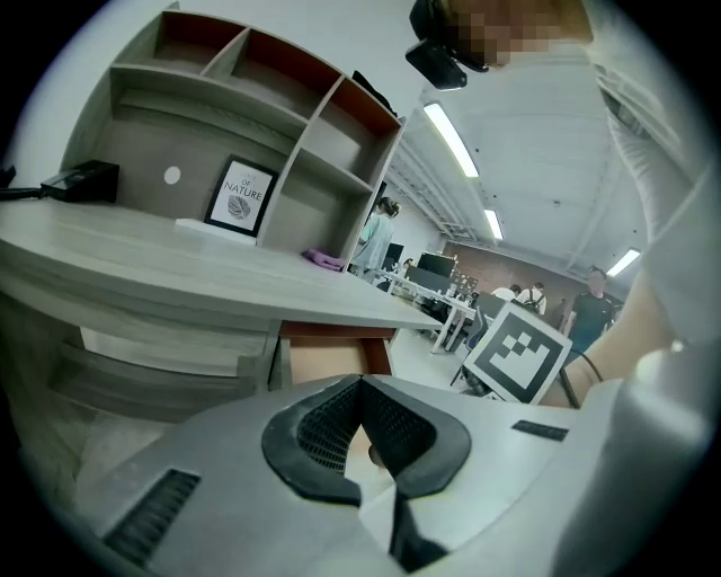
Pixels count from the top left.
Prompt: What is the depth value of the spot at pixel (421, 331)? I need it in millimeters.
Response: Approximately 2946 millimeters

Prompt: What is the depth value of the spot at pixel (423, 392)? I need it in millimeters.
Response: Approximately 81 millimeters

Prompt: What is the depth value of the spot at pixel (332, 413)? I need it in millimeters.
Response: Approximately 76 millimeters

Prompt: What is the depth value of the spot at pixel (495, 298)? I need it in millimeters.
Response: Approximately 1670 millimeters

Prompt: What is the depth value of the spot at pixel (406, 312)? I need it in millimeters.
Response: Approximately 298 millimeters

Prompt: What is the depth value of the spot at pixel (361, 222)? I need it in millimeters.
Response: Approximately 518 millimeters

